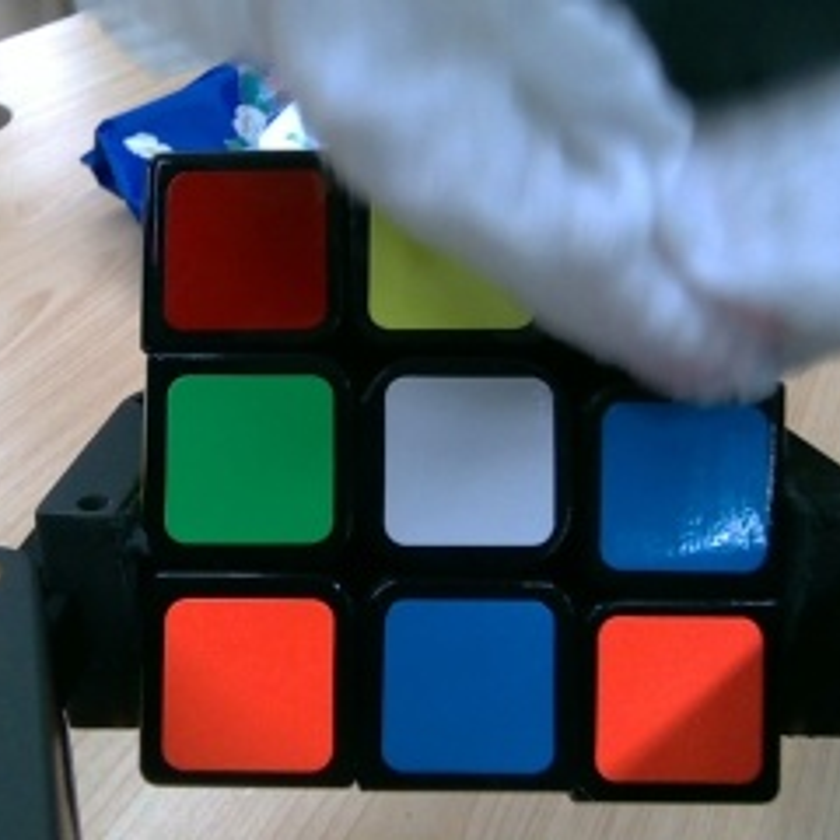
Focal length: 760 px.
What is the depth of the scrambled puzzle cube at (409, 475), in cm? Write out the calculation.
Physical size ≈ 6.1 cm
Endpoints: (144, 470), (774, 483)
Size in the image = √((774 - 144)² + (483 - 470)²) = 630 px
Distance from the camera = focal length · physical size / size in the image = 760 · 6.1 / 630 = 7.4 cm
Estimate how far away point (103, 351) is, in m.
0.28
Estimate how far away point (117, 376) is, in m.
0.27
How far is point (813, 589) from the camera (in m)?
0.07
